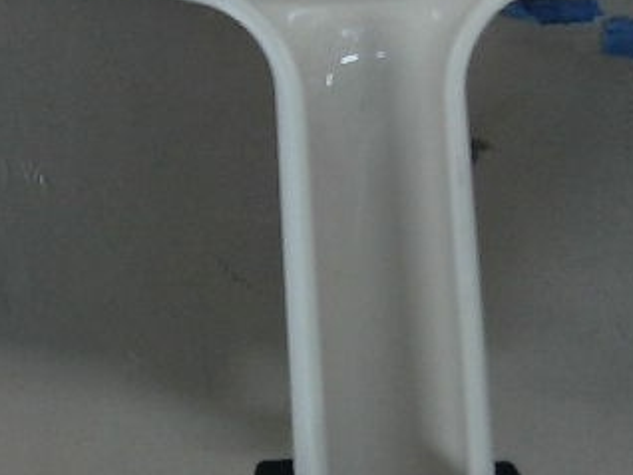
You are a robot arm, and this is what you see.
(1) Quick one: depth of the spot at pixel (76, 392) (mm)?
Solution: 230 millimeters
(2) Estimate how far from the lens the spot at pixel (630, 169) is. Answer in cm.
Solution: 22.4 centimeters
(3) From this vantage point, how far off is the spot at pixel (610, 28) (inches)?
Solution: 8.6 inches
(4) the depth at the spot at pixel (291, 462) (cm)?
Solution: 15.5 centimeters
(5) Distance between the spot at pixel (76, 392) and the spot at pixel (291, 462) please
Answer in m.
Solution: 0.093 meters
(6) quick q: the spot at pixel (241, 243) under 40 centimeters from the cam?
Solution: Yes
